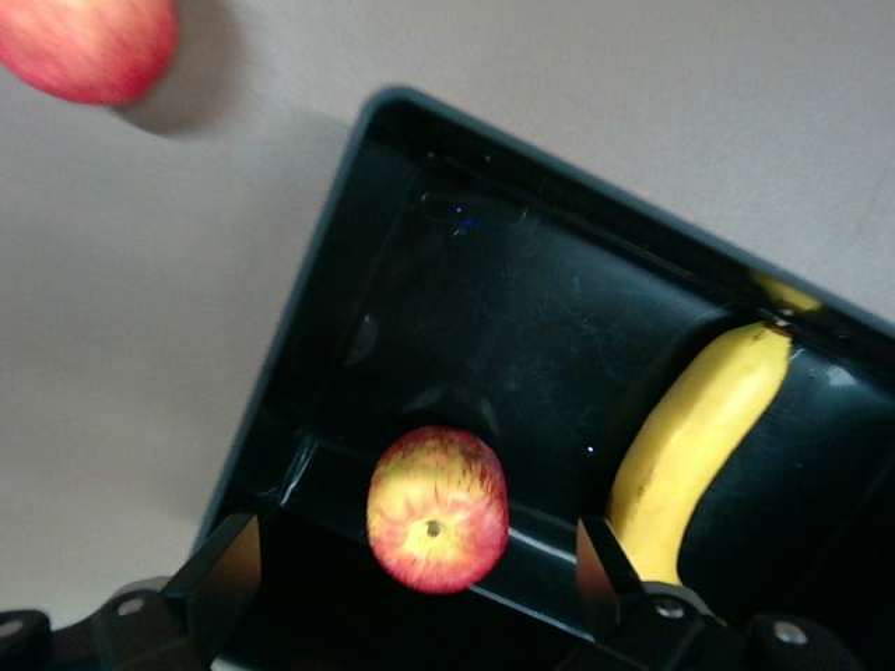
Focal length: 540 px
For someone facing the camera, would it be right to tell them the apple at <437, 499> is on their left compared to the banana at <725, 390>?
No

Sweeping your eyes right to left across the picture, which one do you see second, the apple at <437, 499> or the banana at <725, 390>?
The apple

